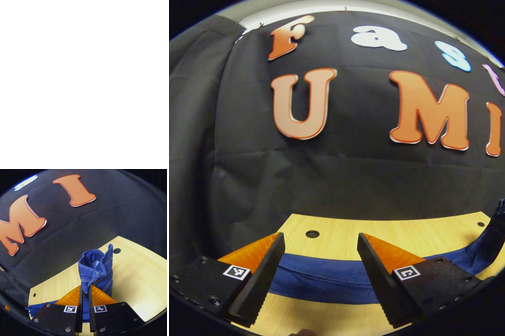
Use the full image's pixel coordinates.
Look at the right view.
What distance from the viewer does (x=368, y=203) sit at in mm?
621

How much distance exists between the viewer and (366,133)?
506mm

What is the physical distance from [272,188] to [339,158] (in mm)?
350

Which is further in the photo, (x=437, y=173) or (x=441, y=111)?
(x=437, y=173)

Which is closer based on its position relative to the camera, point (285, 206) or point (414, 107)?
point (414, 107)

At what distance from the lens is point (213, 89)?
0.409 metres

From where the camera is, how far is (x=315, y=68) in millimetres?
436

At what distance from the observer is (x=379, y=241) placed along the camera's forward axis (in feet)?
0.403

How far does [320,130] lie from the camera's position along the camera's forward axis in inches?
20.27

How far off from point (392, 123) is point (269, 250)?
20.45 inches

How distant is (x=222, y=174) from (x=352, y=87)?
2.305ft

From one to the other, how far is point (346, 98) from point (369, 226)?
0.596m

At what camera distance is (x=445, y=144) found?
463mm

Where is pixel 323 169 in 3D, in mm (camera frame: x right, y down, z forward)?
(-53, 7, 581)

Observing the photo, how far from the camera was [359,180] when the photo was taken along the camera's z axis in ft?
1.903

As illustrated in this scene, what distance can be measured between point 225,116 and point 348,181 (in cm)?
62.6

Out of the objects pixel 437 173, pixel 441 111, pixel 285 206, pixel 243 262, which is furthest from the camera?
pixel 285 206

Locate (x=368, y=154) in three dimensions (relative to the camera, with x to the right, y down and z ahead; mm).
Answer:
(114, -53, 535)

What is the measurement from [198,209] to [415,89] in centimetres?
102.5

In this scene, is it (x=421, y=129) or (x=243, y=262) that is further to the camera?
(x=421, y=129)

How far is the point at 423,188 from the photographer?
565 mm

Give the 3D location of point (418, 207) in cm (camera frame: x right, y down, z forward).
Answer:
(38.5, 20.6, 60.7)

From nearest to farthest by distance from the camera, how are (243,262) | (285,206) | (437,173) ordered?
(243,262) < (437,173) < (285,206)
